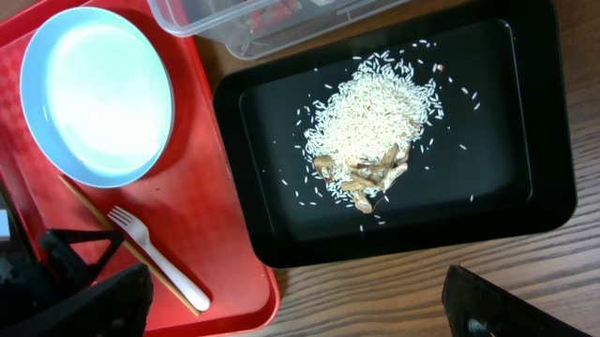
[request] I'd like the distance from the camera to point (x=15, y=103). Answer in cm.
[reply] Approx. 36 cm
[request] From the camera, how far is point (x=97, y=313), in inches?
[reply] Approx. 3 in
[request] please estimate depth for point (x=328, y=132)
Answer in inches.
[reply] Approx. 12 in
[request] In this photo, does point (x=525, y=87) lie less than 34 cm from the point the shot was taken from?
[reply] Yes
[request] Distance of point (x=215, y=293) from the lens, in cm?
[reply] Approx. 35 cm
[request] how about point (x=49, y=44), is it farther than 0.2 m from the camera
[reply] Yes
